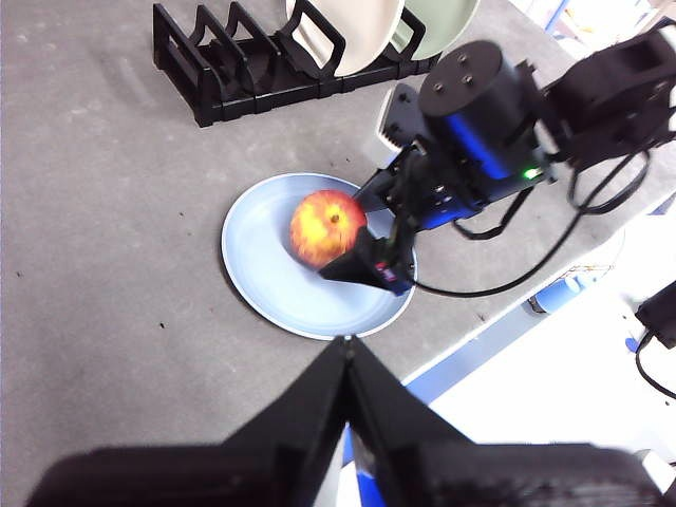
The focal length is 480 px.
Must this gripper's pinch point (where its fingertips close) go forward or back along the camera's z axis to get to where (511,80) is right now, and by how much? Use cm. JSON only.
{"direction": "forward", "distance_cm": 18.5}

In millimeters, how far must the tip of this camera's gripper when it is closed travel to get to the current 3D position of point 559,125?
262

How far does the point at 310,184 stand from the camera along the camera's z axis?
531 mm

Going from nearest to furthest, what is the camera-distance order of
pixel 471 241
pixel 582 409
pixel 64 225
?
1. pixel 64 225
2. pixel 582 409
3. pixel 471 241

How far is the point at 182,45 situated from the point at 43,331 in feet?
1.041

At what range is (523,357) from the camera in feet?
1.641

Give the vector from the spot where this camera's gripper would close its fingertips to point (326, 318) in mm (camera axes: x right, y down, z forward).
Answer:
(-19, 32, 331)

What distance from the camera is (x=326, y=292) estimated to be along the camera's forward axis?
471 millimetres

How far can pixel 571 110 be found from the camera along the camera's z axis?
1.009 ft

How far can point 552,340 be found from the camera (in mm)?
523

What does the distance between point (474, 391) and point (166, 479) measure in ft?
1.465

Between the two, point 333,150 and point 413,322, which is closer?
point 413,322

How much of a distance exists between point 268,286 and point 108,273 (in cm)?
13.9

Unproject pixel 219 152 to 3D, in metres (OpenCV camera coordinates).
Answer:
(-0.141, -0.113, 0.537)

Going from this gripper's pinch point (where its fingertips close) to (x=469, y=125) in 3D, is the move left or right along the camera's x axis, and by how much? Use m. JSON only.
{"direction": "right", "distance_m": 0.081}

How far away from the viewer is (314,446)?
8.0cm

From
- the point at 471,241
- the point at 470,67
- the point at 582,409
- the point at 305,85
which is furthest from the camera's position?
the point at 305,85

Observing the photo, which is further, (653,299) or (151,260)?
(653,299)

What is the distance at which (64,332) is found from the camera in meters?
0.385

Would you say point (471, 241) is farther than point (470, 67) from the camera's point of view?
Yes

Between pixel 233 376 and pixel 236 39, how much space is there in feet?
1.497

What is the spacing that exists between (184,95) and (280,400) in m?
0.548

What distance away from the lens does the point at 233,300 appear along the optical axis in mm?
442

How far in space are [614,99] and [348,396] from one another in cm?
26.7

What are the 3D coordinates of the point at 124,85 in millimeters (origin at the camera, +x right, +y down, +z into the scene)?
(-253, -194, 551)

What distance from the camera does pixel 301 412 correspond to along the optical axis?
8.8 centimetres

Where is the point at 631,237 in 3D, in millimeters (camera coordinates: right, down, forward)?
(401, -24, 678)
